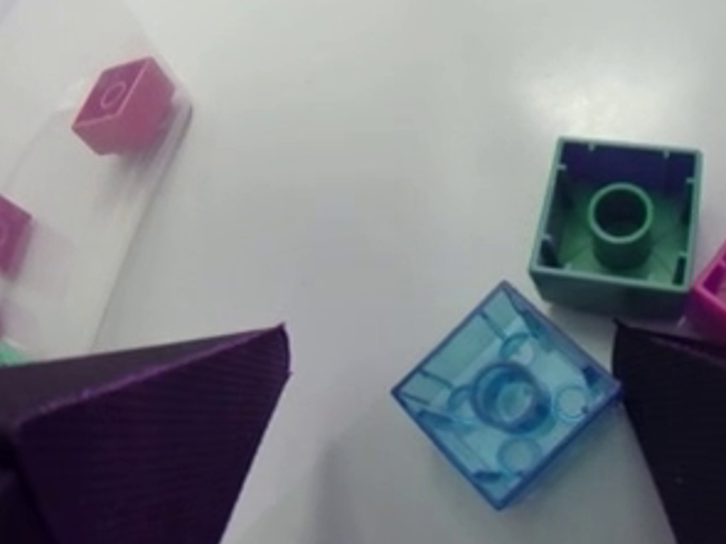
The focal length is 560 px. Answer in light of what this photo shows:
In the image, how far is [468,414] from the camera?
0.319 feet

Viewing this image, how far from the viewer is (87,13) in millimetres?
154

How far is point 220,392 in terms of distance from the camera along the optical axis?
8.5 cm

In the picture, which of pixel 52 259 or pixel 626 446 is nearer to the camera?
pixel 626 446

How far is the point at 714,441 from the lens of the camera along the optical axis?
2.60 inches

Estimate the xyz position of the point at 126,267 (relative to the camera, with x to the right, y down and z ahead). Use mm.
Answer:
(-86, 0, 191)

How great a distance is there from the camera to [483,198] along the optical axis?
0.458ft

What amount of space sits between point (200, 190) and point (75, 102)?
0.054 m

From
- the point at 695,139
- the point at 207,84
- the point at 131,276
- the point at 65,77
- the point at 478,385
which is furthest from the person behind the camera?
the point at 207,84

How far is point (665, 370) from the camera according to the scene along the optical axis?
84 millimetres

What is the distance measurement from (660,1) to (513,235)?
89 millimetres

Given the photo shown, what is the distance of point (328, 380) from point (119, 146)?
112mm

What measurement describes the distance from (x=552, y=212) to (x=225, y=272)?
0.335 ft

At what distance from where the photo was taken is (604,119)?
5.19 inches

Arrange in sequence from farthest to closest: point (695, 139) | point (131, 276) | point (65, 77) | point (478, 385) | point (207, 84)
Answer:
point (207, 84) > point (131, 276) > point (65, 77) > point (695, 139) > point (478, 385)

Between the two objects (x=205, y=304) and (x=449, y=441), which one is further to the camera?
(x=205, y=304)

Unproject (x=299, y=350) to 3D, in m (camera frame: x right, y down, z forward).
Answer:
(-0.017, 0.021, 0.147)

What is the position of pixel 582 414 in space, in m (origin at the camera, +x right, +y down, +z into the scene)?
(0.037, 0.026, 0.090)

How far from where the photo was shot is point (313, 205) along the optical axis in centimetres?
16.3

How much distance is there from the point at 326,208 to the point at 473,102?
5.2 cm

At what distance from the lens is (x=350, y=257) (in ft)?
0.495

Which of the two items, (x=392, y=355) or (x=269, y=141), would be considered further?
(x=269, y=141)

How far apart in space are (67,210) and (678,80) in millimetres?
190
